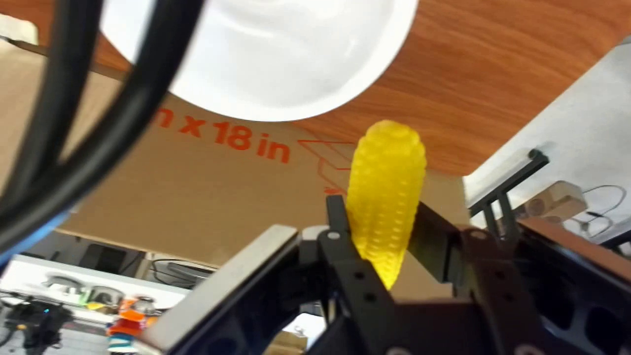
the point at (344, 112) observed depth - 36 cm
3D distance between the point at (291, 72) and the point at (475, 317) - 26 cm
the point at (445, 116) z distance from camera - 35 cm
the point at (349, 104) distance from lens - 36 cm
the point at (475, 317) camera distance - 9 cm
